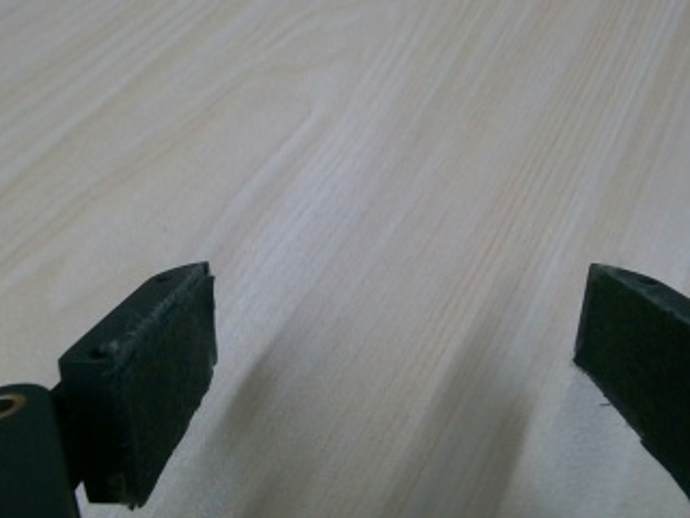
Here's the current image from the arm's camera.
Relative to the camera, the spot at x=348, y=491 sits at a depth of 10.6 cm.
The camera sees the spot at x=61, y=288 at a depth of 12.7 cm.
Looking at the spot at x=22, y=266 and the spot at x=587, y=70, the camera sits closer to the spot at x=22, y=266.
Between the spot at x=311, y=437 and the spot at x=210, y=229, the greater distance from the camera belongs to the spot at x=210, y=229.
